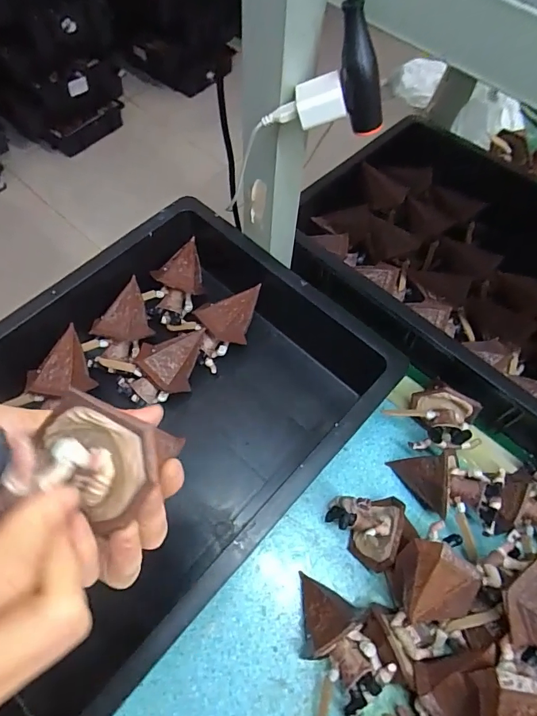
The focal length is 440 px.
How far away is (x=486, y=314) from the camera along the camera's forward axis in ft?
1.710

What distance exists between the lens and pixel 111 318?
1.517 ft

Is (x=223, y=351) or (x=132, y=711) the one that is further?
(x=223, y=351)

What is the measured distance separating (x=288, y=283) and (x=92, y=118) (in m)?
1.506

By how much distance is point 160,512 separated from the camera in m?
0.215

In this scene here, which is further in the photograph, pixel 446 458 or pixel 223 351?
pixel 223 351

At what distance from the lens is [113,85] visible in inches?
61.01

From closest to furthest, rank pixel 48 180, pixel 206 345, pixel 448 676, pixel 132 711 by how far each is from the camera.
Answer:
pixel 448 676 < pixel 132 711 < pixel 206 345 < pixel 48 180

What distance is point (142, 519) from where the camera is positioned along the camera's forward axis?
20.5 centimetres

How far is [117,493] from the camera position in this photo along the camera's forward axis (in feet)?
0.648

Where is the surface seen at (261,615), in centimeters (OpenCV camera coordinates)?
(-0.6, 23.3, 39.6)

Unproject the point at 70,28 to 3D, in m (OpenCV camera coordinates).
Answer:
(-0.593, -0.987, 1.312)

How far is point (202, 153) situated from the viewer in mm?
1778

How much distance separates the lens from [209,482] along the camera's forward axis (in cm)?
43.8

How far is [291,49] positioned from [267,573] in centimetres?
42.8

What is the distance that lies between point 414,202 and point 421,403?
0.300 m

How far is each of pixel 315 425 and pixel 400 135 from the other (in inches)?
17.12

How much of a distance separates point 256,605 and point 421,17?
1.512ft

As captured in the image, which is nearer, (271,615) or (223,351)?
(271,615)

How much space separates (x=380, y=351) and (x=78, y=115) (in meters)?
1.581

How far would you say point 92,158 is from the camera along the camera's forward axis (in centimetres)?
163.8

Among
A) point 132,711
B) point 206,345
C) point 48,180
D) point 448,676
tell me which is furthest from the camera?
point 48,180

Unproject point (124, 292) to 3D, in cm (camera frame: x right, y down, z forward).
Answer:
(-15.6, -7.1, 47.5)
